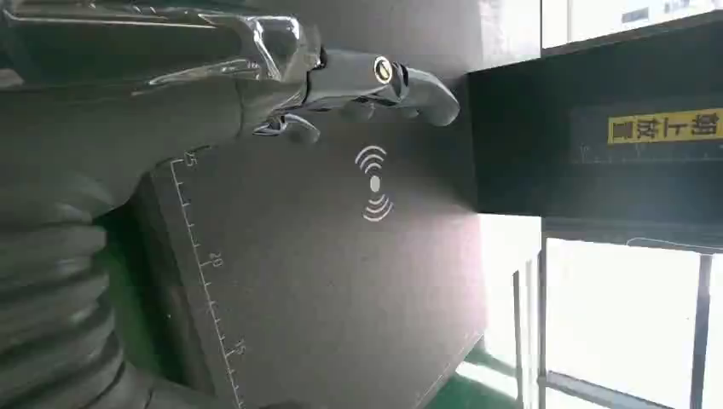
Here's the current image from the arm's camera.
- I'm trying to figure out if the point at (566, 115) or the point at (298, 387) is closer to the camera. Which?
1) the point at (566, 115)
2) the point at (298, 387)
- 2
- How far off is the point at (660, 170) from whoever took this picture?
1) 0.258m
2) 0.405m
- 1
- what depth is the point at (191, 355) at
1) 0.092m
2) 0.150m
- 2
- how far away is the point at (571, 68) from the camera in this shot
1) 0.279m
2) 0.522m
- 1
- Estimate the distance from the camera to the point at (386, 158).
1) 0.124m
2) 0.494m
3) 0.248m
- 3
